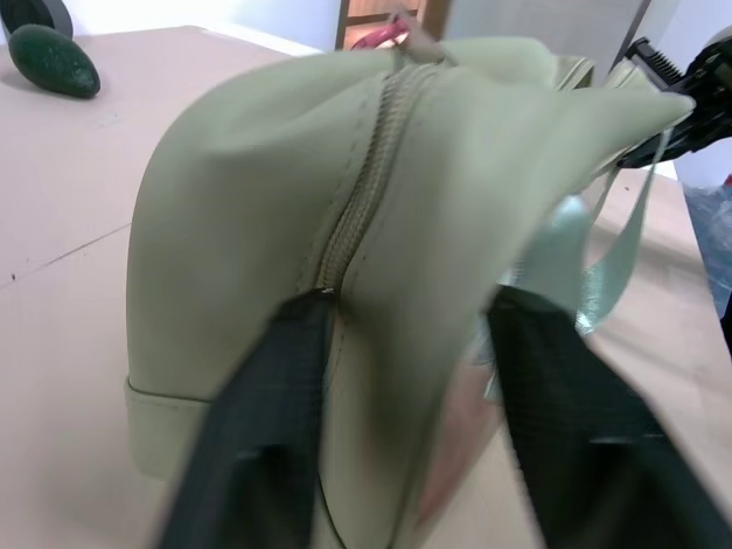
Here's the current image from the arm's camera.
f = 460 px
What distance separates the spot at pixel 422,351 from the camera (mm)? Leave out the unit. 78
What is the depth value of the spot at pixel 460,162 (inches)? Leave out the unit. 3.4
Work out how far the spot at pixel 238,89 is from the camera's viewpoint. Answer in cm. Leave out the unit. 9.9
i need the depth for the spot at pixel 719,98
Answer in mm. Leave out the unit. 257
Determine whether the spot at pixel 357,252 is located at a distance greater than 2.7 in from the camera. yes
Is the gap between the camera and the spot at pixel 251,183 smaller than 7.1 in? yes
